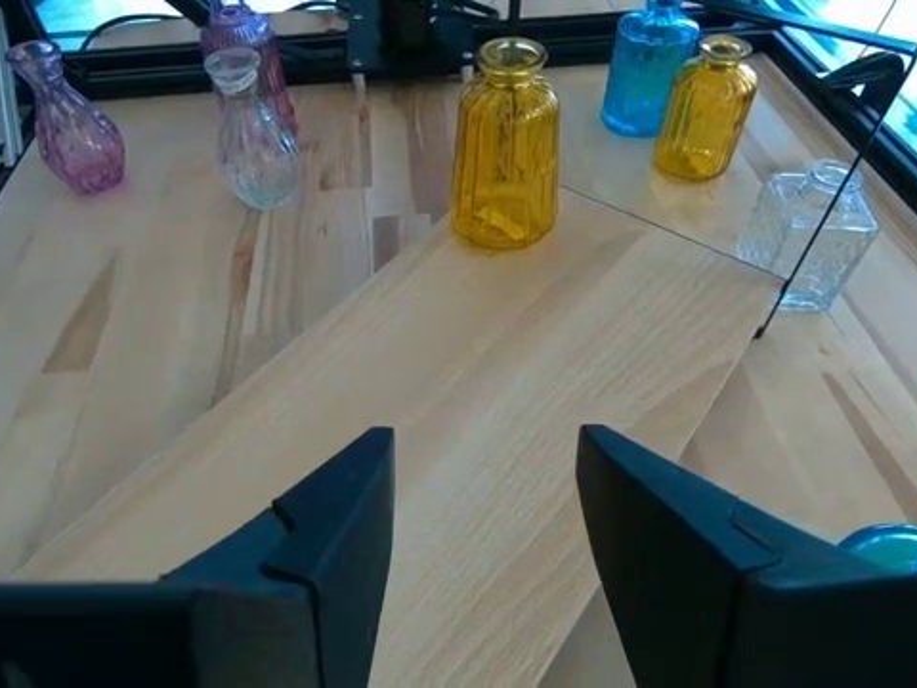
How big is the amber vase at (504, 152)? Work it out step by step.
True size ≈ 11.4 cm
Edges: (503, 247), (507, 39)
Size in the image = sqrt((507 - 503)^2 + (247 - 39)^2) = 208 px
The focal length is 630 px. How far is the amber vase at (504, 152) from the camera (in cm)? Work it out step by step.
Depth = focal length * true size / size in the image = 630 * 11.4 / 208 = 34.5 cm
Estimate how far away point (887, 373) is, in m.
0.370
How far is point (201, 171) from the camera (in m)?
0.533
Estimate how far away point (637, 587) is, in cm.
8.3
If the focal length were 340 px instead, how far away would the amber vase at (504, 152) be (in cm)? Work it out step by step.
Depth = focal length * true size / size in the image = 340 * 11.4 / 208 = 18.6 cm
